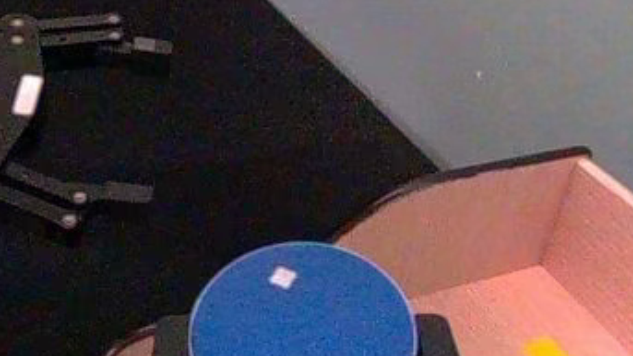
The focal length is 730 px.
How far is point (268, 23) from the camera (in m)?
0.706
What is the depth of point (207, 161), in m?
0.500
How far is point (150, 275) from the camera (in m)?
0.400
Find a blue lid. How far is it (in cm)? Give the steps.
Location: (303, 331)
Edges: (191, 339), (416, 339)
Apparent size = 416 − 191 = 225 px
Physical size ≈ 4.6 cm
Distance = focal length × physical size / apparent size = 730 × 4.6 / 225 = 14.9 cm
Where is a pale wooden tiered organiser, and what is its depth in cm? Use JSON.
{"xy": [534, 248], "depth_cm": 29.4}
